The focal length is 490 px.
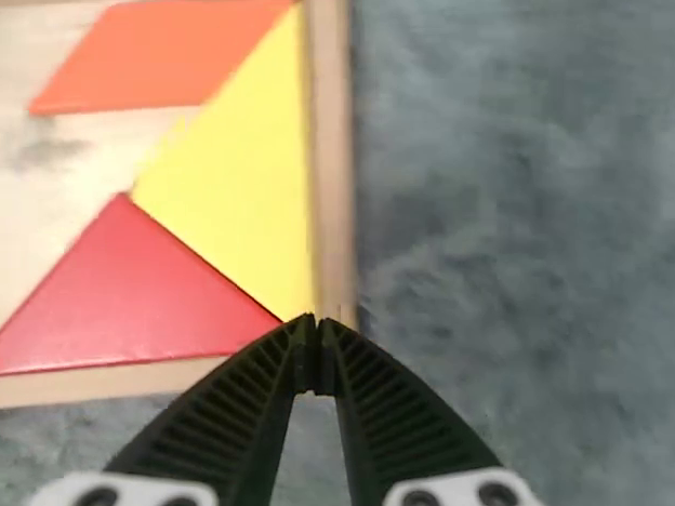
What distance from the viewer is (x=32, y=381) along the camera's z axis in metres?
0.143

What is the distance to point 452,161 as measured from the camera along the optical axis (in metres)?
0.149

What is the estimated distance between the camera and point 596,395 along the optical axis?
0.159m

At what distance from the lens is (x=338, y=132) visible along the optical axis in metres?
0.140

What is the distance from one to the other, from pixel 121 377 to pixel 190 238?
46 millimetres

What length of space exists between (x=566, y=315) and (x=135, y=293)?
0.435 feet

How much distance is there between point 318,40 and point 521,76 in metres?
0.062

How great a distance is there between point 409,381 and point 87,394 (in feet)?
0.325

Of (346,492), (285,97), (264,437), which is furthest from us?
(346,492)

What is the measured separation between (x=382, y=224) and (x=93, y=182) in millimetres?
85

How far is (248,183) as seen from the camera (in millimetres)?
140

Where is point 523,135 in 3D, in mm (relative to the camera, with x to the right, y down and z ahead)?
(57, -36, 148)

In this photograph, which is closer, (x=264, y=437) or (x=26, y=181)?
(x=264, y=437)

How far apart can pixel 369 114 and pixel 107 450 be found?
133mm

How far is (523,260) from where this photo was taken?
15.3cm

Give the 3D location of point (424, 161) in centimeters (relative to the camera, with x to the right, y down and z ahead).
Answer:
(2.7, -2.8, 14.9)

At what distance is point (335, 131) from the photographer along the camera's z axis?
14.0cm

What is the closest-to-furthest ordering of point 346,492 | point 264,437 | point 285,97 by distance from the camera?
point 264,437, point 285,97, point 346,492

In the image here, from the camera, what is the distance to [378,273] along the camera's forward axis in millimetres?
152

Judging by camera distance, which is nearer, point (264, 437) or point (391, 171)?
point (264, 437)

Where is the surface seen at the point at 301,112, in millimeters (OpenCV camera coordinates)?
(-10, -40, 139)

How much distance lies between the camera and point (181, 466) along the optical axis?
0.264 feet
